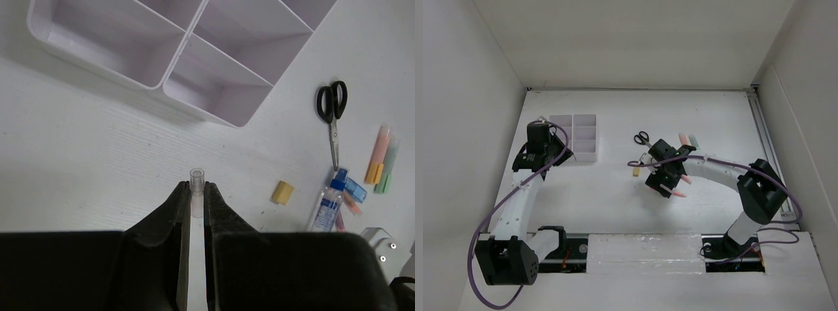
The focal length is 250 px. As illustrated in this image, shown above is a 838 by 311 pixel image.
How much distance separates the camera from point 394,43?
1.489 feet

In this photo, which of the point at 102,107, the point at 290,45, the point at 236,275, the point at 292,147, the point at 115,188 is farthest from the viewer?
the point at 292,147

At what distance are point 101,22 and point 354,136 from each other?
1.424ft

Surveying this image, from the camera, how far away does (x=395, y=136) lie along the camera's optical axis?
520mm

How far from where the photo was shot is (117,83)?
0.843 ft

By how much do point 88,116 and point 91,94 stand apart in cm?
2.2

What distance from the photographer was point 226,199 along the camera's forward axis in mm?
354

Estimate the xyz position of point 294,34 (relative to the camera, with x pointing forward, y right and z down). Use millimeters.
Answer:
(227, 77, -113)

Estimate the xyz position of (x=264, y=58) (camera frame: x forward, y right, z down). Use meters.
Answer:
(0.256, 0.056, -0.102)

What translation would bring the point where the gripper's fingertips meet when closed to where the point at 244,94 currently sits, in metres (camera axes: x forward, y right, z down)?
(0.118, 0.043, -0.084)

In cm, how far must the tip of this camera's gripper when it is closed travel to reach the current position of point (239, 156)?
20.4

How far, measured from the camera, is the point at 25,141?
23.2 centimetres

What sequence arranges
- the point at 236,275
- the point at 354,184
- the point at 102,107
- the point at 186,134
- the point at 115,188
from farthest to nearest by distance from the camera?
1. the point at 354,184
2. the point at 186,134
3. the point at 115,188
4. the point at 102,107
5. the point at 236,275

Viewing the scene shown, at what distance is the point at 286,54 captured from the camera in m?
0.23

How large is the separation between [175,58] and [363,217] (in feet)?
1.73

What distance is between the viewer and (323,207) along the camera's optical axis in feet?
1.44

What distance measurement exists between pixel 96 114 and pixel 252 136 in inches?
7.79

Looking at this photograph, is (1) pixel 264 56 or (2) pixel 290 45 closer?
(2) pixel 290 45

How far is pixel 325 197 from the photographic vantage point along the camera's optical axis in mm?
441

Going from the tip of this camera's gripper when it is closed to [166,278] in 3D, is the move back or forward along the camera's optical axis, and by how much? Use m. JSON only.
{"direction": "back", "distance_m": 0.093}

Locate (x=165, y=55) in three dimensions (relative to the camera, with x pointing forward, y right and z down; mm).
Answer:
(213, -37, -88)

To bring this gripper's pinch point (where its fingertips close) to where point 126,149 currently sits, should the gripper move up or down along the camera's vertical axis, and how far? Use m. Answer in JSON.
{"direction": "up", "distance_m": 0.026}

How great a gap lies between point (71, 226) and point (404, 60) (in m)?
0.62

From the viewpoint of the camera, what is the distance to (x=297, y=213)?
0.43 m

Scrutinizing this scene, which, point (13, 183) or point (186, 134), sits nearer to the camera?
point (13, 183)

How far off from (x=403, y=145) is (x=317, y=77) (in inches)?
12.46
